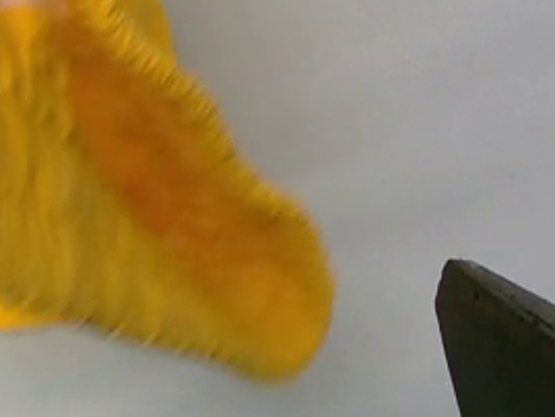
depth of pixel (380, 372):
32 centimeters.
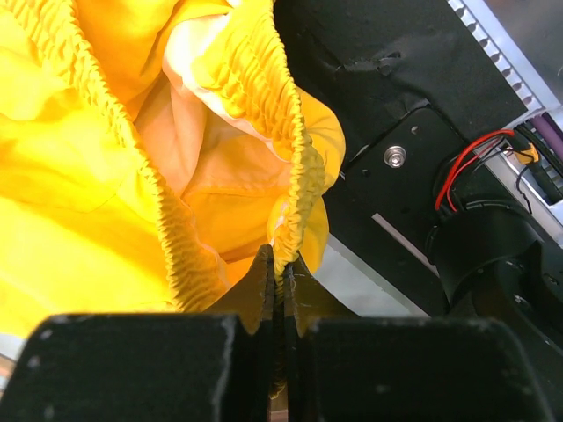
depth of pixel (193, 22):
17 centimeters.
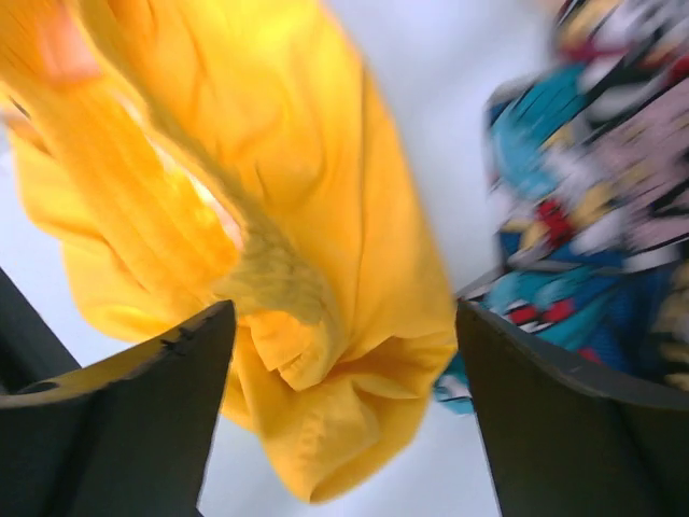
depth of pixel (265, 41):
25 centimeters.
